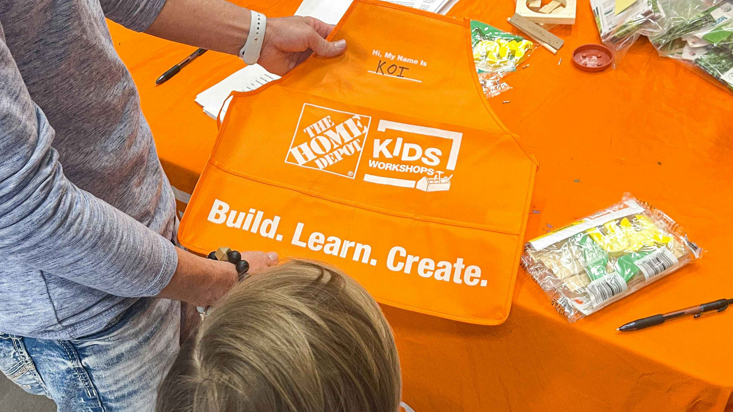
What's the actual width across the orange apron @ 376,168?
approx. 38.2 centimetres
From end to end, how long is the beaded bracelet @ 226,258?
approx. 8.2 centimetres
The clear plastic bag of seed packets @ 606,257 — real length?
approx. 17.2 centimetres
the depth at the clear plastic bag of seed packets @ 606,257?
approx. 95.1 centimetres
